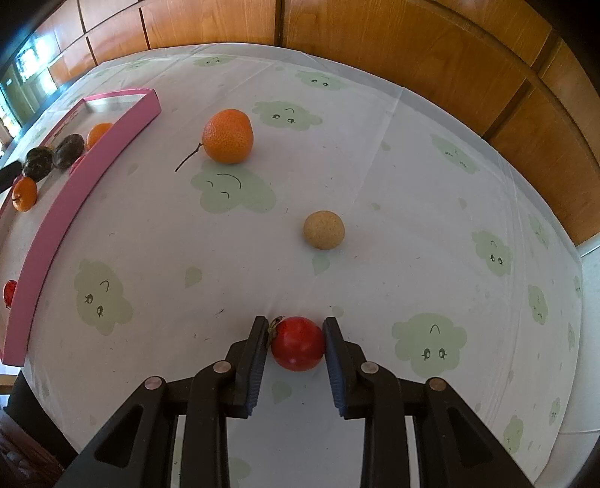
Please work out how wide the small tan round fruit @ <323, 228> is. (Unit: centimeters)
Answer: about 2.5 centimeters
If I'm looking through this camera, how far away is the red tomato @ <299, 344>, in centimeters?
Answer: about 10.7 centimeters
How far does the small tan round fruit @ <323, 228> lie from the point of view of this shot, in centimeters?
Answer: about 13.1 centimeters
